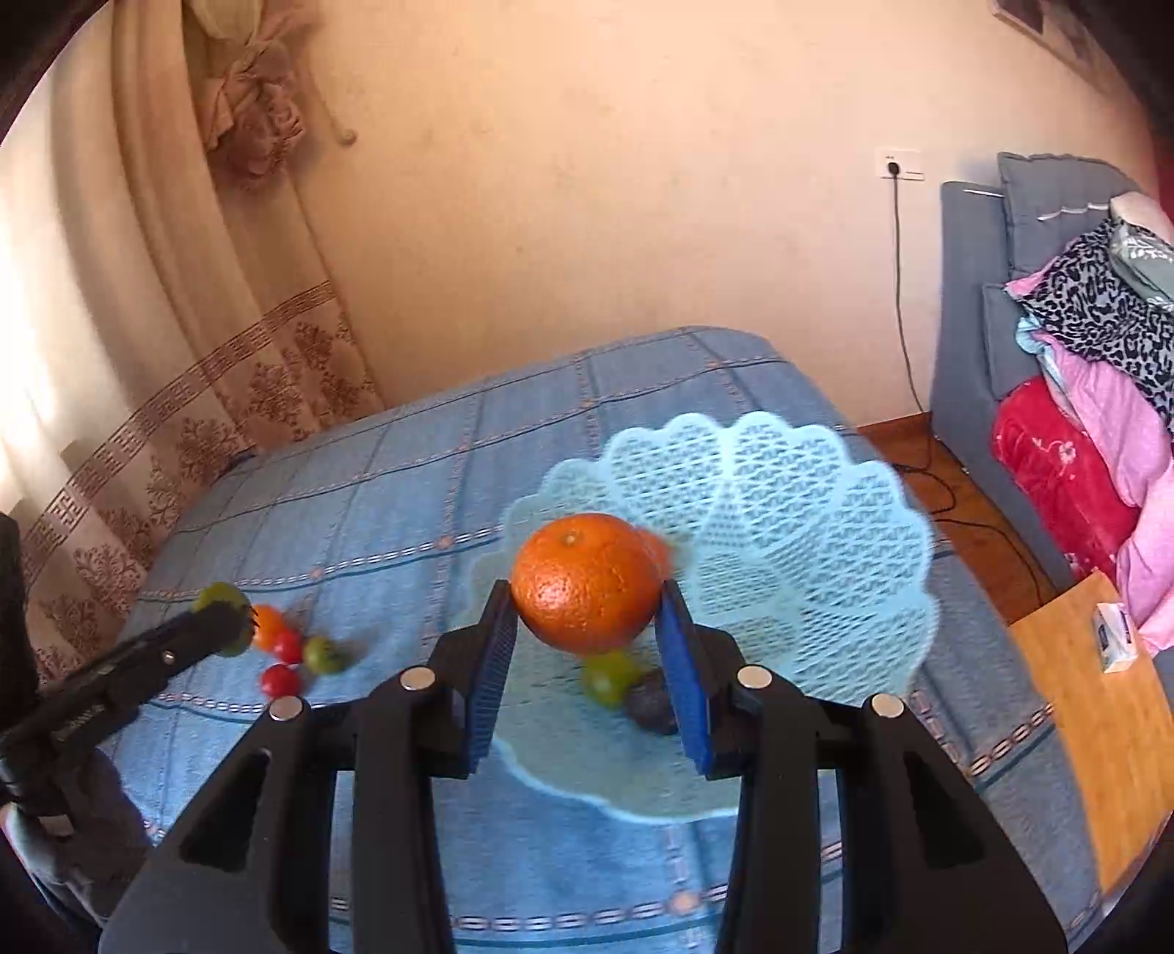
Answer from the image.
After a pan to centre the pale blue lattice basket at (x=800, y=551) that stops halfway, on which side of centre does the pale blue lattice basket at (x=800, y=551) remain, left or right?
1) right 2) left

1

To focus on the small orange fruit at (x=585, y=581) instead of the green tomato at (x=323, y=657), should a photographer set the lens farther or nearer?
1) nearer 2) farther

1

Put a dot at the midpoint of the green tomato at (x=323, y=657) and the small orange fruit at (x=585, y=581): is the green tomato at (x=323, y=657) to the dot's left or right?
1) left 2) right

1

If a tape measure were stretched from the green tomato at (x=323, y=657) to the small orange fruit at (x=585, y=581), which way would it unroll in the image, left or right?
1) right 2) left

1

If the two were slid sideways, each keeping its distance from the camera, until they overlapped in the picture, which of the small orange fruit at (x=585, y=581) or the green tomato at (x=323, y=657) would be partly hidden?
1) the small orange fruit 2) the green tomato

2

